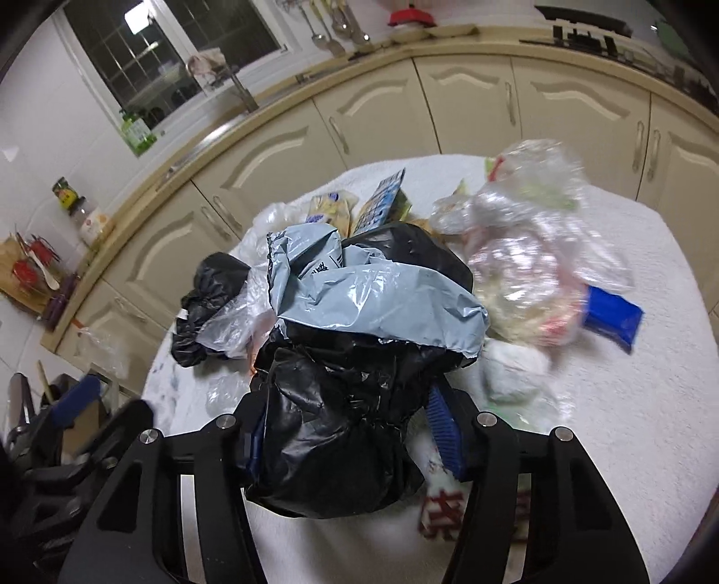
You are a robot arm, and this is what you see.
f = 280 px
Estimate depth: the point at (144,164).
Answer:
Roughly 0.882 metres.
Which has more distance from the camera: the point at (329,150) or the point at (574,263)?
Answer:
The point at (329,150).
Nearer to camera: the point at (506,119), or the point at (372,295)?
Answer:
The point at (372,295).
Along the viewing direction, how far away is the point at (338,147)?
Answer:
Roughly 0.796 metres.
distance camera the point at (250,189)
Answer:
Roughly 0.742 metres.
How far does the point at (250,189) sit from the point at (338,147)?
Answer:
Roughly 0.305 metres.
